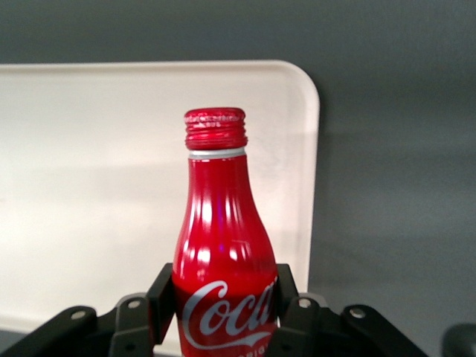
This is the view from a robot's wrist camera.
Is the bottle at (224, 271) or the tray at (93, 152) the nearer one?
bottle

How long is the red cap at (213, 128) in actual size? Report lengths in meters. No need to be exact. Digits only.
0.02

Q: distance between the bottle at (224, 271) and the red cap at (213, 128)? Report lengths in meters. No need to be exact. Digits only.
0.06

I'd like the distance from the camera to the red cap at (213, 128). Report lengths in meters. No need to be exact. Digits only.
0.11

